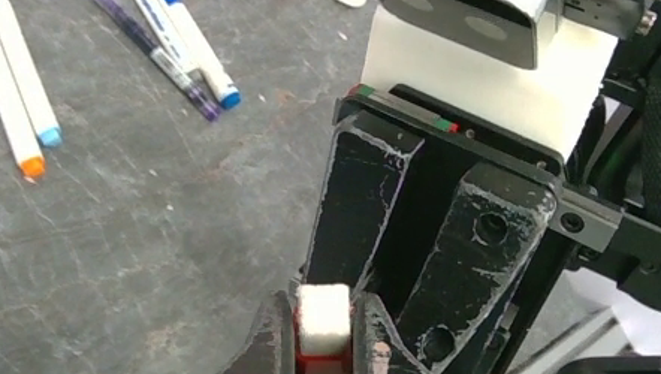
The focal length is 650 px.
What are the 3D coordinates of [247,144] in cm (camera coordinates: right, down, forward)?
(-5.8, -2.9, 45.3)

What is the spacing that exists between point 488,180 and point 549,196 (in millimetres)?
15

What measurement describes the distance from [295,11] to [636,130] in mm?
393

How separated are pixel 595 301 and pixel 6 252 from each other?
1.818 ft

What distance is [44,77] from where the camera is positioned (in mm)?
379

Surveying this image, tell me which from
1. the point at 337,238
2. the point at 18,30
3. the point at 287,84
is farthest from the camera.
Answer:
the point at 287,84

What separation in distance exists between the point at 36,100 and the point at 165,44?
0.11 meters

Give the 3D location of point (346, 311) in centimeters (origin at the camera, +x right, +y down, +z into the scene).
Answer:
(0.3, 2.4, 12.2)

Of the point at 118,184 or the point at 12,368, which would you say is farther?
the point at 118,184

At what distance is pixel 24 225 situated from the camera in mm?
328

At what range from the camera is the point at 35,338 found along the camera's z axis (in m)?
0.30

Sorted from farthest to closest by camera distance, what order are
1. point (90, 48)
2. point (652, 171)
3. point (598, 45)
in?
point (90, 48), point (652, 171), point (598, 45)

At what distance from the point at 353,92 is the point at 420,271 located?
0.170ft

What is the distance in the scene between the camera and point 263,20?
0.53 meters

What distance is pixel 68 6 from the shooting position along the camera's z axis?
41.6cm

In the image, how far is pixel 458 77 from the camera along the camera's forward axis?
0.17 m

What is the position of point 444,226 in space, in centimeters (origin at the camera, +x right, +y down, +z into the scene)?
(2.8, 1.0, 15.7)

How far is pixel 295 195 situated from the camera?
0.46m

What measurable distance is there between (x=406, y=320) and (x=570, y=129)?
0.209ft

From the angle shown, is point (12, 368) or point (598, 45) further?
point (12, 368)

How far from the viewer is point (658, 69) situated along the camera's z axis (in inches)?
8.14

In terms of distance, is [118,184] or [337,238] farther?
[118,184]

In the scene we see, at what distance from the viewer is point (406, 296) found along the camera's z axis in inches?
6.79
